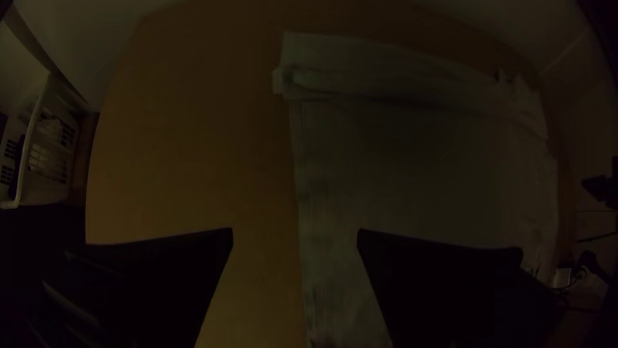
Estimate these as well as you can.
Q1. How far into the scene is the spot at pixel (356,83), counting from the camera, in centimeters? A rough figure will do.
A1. Close to 26 centimeters.

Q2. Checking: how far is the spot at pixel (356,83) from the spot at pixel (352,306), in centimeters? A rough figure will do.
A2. It comes to 26 centimeters.

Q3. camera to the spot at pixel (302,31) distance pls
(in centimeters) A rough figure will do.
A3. That's 29 centimeters.

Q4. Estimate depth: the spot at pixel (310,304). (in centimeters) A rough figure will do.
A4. Estimated at 20 centimeters.

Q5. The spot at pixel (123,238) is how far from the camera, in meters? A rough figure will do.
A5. Roughly 0.20 meters from the viewpoint.

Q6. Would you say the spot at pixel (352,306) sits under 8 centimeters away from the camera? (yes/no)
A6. No.

